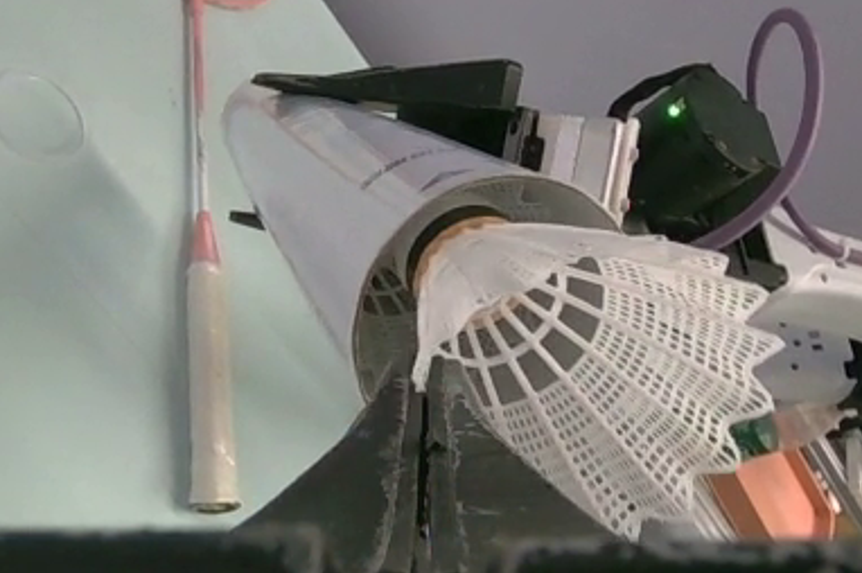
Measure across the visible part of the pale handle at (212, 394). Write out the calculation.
Physical size ≈ 16.4 cm
Opposite edges: (211, 264), (214, 510)
Size in pixels = √((214 - 211)² + (510 - 264)²) = 246 px
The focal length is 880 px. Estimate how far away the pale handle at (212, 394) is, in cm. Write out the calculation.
Distance = focal length · physical size / size in pixels = 880 · 16.4 / 246 = 58.7 cm
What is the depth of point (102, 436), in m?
0.51
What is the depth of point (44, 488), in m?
0.47
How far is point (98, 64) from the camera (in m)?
0.62
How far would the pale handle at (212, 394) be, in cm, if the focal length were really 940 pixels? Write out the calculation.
Distance = focal length · physical size / size in pixels = 940 · 16.4 / 246 = 62.7 cm
